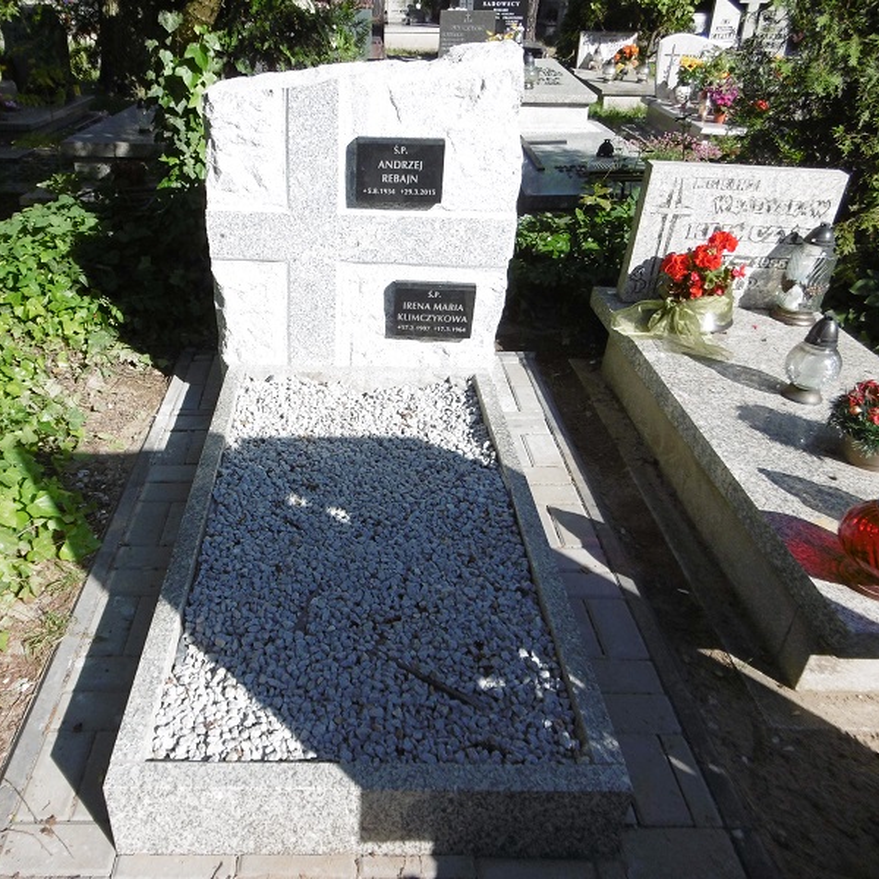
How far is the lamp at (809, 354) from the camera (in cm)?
235.4
